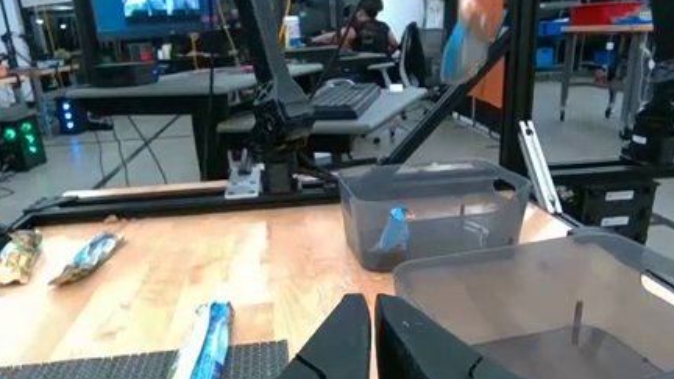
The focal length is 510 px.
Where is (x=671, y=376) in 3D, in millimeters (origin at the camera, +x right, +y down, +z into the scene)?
(188, 105, 281)

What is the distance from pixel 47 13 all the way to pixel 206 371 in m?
4.955

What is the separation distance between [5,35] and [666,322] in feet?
15.923

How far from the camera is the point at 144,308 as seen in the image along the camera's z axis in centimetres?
47.6

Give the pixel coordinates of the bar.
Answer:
(465,25)

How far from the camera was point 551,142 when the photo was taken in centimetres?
332.4

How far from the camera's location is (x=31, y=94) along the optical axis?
413.9 cm

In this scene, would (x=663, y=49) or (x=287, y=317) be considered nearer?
(x=287, y=317)

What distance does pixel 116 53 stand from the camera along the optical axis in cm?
122.7

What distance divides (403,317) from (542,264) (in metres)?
0.349

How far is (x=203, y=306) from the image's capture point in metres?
0.441

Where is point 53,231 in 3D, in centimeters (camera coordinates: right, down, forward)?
(-39.3, 5.9, 68.3)

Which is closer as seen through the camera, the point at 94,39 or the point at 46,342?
the point at 46,342

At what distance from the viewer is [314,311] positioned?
18.13 inches

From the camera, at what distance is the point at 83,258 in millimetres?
561

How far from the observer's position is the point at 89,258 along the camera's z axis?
0.565 m

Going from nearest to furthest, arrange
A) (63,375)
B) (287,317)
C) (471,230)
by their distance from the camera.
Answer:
1. (63,375)
2. (287,317)
3. (471,230)

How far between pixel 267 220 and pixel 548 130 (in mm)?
3394
